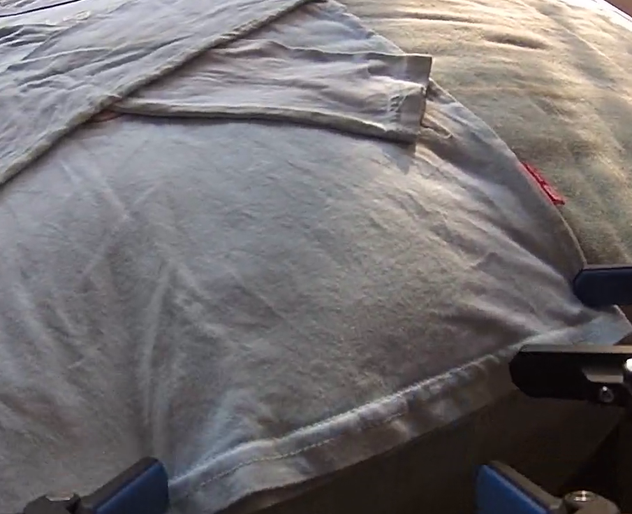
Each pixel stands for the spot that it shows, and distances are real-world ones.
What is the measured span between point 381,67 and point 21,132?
20.6 cm

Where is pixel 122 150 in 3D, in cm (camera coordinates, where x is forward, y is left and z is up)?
(23.4, 9.1, 5.3)

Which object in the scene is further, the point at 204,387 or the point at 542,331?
the point at 542,331

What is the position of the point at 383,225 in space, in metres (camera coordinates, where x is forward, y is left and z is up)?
(0.211, -0.027, 0.013)

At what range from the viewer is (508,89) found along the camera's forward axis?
317 mm

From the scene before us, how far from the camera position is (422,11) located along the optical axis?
397 millimetres

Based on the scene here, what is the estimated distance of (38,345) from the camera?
6.31 inches

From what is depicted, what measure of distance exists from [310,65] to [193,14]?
0.380ft

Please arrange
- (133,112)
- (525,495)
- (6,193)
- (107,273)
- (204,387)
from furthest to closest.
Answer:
(133,112)
(6,193)
(107,273)
(204,387)
(525,495)

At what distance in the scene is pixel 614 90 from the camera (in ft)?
1.220

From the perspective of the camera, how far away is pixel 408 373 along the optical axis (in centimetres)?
17.7

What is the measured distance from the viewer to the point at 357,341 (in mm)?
180

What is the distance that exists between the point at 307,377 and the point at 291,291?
34 mm

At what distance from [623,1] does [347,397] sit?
1.904 meters

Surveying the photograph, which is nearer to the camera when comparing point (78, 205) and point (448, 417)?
point (448, 417)

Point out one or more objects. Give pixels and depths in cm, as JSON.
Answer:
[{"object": "shirt", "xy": [190, 264], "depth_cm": 19.0}]

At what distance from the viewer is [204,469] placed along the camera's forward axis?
0.473 feet

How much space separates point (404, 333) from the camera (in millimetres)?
184
